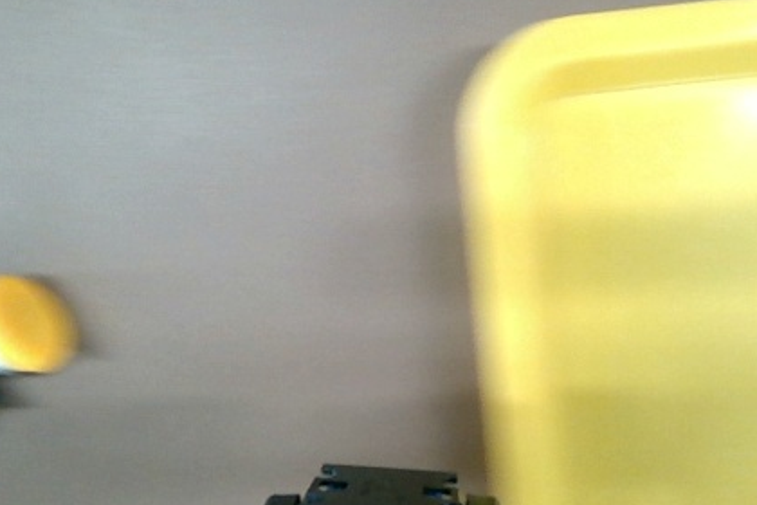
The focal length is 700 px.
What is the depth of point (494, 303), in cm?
25.9
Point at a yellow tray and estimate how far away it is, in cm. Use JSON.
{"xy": [734, 199], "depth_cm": 26.5}
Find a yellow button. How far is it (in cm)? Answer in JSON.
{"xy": [17, 323], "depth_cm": 24.3}
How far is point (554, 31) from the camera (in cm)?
23.1
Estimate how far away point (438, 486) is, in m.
0.149
